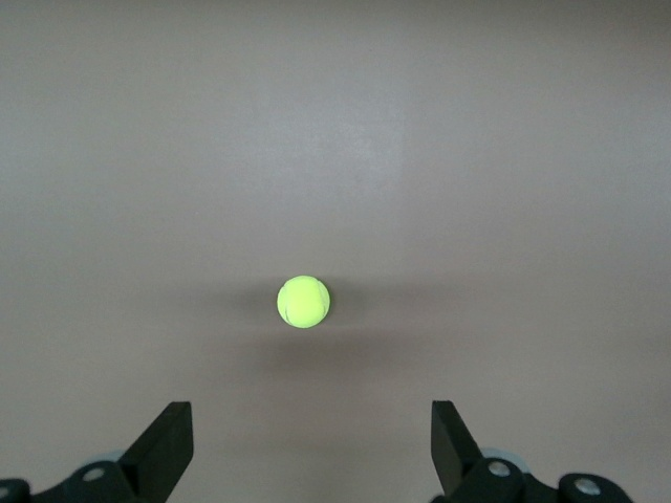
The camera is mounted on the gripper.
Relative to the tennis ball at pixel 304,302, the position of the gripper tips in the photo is lower.
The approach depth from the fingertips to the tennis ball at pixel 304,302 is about 309 mm.
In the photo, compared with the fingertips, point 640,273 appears higher.
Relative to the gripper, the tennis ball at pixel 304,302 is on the left.
